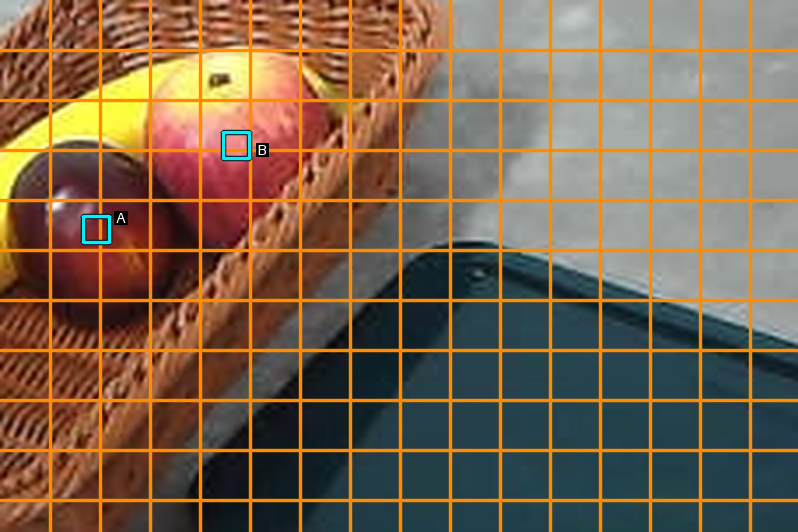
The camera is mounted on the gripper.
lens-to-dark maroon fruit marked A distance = 22.3 inches
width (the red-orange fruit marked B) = 2.7 inches
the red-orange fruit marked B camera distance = 22.3 inches
